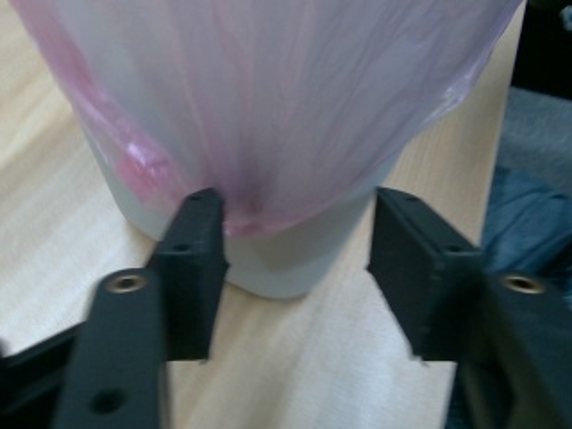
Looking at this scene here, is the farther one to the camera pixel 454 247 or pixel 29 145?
pixel 29 145

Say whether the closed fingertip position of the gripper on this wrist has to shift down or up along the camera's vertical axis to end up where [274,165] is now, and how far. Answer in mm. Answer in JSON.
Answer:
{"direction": "up", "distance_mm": 19}

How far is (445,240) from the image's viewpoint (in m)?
0.082

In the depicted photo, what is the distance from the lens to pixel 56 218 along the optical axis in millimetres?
172

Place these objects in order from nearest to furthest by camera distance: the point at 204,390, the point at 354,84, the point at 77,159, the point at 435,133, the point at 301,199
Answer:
the point at 354,84, the point at 301,199, the point at 204,390, the point at 77,159, the point at 435,133

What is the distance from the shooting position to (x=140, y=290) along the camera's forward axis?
6.9cm

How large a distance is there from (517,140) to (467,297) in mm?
1401

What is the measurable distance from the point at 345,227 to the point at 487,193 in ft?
0.408

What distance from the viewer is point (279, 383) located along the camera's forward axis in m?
0.146

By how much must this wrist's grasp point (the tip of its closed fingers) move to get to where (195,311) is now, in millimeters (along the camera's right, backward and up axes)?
(-23, 36, -12)

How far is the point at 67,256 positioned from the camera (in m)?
0.163

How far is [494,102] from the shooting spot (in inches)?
10.41

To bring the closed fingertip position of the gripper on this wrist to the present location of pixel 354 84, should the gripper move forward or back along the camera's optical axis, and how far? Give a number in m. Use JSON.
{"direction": "back", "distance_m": 0.022}

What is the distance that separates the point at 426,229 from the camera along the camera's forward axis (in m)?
0.086

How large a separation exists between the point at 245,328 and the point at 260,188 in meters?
0.076

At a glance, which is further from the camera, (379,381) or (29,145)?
(29,145)

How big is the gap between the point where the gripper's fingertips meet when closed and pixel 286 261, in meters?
0.029

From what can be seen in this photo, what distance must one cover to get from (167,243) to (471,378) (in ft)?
0.211

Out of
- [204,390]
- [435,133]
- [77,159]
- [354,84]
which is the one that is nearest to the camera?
[354,84]

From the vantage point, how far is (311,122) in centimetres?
8.5

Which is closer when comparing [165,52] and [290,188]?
[165,52]

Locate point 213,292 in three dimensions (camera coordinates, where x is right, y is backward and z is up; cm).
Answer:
(-1.6, -8.7, -1.8)

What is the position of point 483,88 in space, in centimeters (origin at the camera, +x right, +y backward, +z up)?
(13.5, -27.2, 8.7)

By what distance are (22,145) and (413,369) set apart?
0.214 metres

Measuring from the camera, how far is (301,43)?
82mm

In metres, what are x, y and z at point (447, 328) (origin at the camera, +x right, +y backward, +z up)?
(0.034, -0.082, -0.024)
